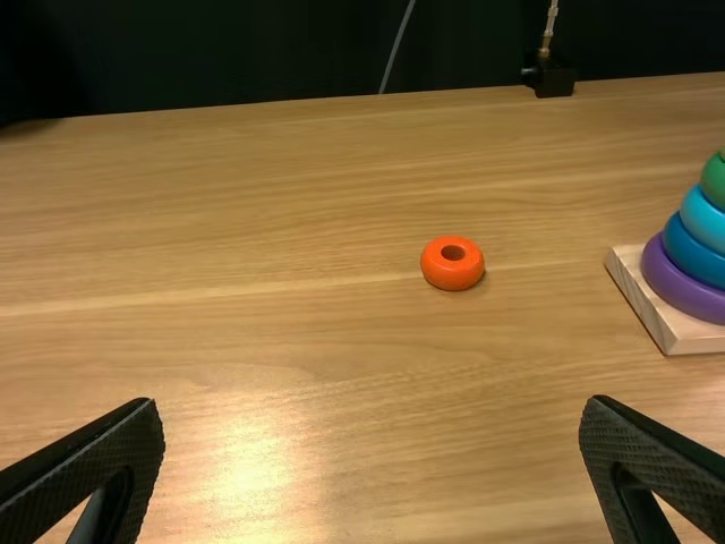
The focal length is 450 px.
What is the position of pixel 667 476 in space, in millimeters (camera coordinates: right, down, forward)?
(42, 29, 62)

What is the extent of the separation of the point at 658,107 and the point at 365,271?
44.2 cm

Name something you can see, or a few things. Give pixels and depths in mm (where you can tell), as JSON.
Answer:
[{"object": "orange ring", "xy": [454, 280]}, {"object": "table", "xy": [341, 351], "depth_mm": 268}]

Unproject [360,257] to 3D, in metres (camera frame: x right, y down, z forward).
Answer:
(-0.004, -0.009, 0.333)

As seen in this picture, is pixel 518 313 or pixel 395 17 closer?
pixel 518 313

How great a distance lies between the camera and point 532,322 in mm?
279

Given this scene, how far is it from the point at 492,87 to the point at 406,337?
43.4 centimetres

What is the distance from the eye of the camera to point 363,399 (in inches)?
9.53

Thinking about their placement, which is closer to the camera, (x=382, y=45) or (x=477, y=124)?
(x=477, y=124)

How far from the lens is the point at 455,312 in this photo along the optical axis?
28.9 centimetres

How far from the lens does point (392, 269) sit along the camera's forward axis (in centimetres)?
32.2

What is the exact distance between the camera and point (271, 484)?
0.209m

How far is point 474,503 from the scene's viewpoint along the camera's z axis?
199mm

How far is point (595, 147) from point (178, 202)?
412 millimetres

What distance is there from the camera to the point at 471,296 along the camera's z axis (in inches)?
11.77

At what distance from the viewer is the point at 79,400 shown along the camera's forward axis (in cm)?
24.8

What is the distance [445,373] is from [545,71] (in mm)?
445
